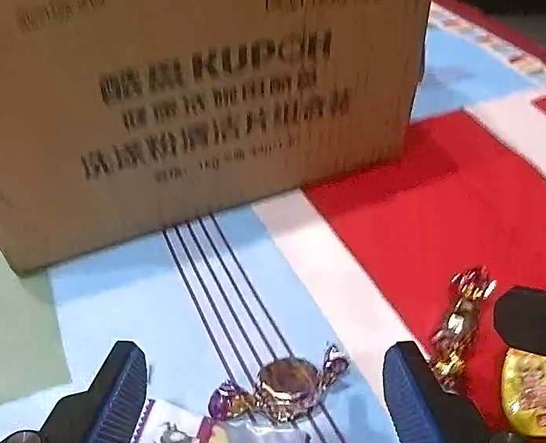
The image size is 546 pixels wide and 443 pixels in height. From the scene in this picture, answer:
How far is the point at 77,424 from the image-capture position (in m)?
0.079

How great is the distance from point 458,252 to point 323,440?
0.406 feet

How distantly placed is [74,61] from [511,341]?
176 mm

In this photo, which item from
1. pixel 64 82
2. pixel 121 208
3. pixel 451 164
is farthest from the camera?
pixel 451 164

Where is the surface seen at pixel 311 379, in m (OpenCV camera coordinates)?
(0.015, 0.059, 0.175)

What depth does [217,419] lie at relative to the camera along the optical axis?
0.170 m

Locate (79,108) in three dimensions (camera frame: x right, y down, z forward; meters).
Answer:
(-0.076, -0.045, 0.177)

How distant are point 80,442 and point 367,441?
127 millimetres

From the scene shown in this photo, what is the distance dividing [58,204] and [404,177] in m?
0.192

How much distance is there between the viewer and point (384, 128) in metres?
0.265

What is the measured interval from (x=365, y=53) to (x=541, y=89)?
25.1 cm

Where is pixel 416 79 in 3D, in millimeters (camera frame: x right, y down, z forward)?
(78, -77, 248)

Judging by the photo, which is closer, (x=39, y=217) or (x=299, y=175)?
(x=39, y=217)

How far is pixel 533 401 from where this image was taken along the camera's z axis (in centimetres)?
16.3

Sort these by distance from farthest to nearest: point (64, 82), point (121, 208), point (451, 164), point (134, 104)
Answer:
point (451, 164) > point (121, 208) > point (134, 104) > point (64, 82)

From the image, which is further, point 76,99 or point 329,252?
point 329,252

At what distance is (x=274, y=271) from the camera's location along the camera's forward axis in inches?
9.07

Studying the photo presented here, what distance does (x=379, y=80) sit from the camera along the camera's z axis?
0.238 m

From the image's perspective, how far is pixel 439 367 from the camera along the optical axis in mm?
187

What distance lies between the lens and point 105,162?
20.1 cm

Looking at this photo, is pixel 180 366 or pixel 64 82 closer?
pixel 64 82

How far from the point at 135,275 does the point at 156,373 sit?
0.180 feet

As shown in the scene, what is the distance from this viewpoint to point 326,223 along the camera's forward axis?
0.835 ft
